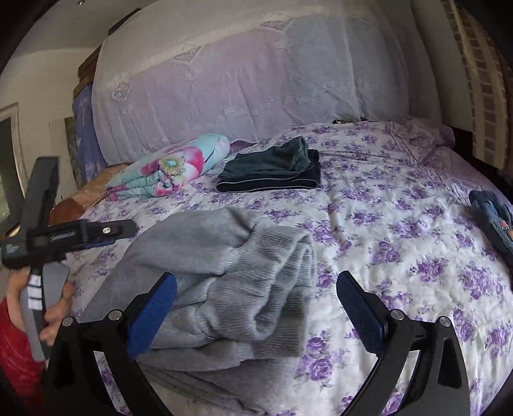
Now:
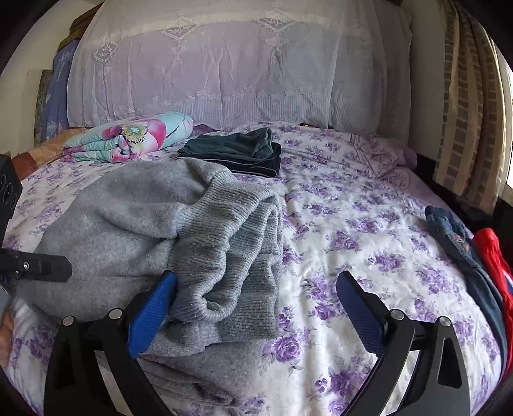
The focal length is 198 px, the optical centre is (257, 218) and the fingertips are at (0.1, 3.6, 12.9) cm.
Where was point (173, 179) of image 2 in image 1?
[218, 225]
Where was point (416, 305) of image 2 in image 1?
[454, 316]
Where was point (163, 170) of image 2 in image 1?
[208, 217]
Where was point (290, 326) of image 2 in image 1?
[326, 348]
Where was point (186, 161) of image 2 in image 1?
[228, 209]
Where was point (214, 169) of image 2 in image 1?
[255, 216]
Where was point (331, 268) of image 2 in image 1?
[371, 285]
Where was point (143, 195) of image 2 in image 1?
[191, 240]
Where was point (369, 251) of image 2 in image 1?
[411, 260]
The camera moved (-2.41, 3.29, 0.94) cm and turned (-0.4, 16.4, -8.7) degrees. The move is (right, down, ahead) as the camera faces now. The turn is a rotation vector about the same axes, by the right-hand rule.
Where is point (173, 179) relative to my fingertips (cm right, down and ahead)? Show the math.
Same point in image 1: (218, 225)
Lens distortion: too large to triangulate
Estimated depth ≈ 13.9 cm
Right of the camera ≈ -6.4 cm
Down from the camera ≈ -3.0 cm
From the fingertips = (right, down, depth) - fingertips = (-6.4, -3.0, 13.9) - (0.1, 3.6, 12.9) = (-6.5, -6.6, 1.0) cm
Between the fingers? no
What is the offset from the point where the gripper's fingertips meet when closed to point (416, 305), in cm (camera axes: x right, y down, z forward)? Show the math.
Same point in image 1: (454, 316)
Lens distortion: too large to triangulate
Estimated depth ≈ 14.6 cm
Right of the camera ≈ 17.2 cm
Down from the camera ≈ 9.5 cm
From the fingertips = (right, down, depth) - fingertips = (17.2, 9.5, 14.6) - (0.1, 3.6, 12.9) = (17.1, 5.9, 1.7) cm
Between the fingers? no
